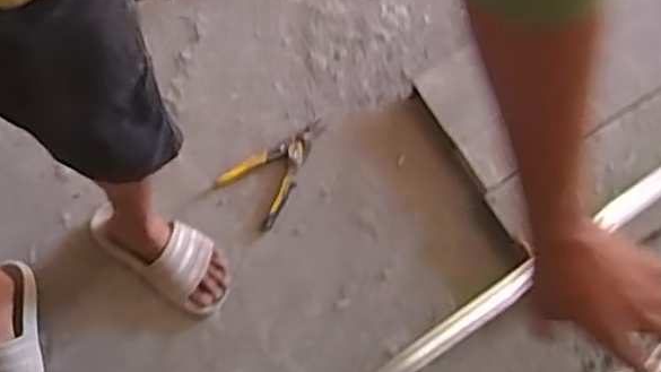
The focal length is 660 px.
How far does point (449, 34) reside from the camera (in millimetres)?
1343

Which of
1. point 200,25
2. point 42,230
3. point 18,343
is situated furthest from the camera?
point 200,25

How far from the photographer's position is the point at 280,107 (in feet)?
4.18

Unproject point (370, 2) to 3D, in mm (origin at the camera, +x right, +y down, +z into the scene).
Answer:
(78, -368, 1355)

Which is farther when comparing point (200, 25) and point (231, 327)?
point (200, 25)

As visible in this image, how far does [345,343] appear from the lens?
3.732 ft

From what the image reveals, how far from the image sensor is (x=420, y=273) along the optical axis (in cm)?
118.7

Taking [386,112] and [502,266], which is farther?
[386,112]

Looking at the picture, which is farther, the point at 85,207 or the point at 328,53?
the point at 328,53

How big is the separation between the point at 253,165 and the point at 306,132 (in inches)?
4.57

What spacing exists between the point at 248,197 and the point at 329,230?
0.529ft

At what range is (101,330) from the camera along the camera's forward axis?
1137 mm

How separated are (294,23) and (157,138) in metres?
0.67

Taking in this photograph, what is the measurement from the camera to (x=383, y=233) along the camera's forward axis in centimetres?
121.7

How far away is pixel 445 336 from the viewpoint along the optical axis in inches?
43.66

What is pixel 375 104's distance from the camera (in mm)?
1284

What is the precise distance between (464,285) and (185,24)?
73.3 centimetres

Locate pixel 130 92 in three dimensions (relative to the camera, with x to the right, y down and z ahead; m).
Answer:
(-0.199, -0.093, 0.653)

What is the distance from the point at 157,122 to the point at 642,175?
2.915 ft

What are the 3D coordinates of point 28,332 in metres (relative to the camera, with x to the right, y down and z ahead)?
(-0.502, 0.244, 1.072)

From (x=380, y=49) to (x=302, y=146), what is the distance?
0.26 meters

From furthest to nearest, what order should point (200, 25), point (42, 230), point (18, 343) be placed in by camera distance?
point (200, 25)
point (42, 230)
point (18, 343)

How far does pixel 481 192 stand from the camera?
1190 mm
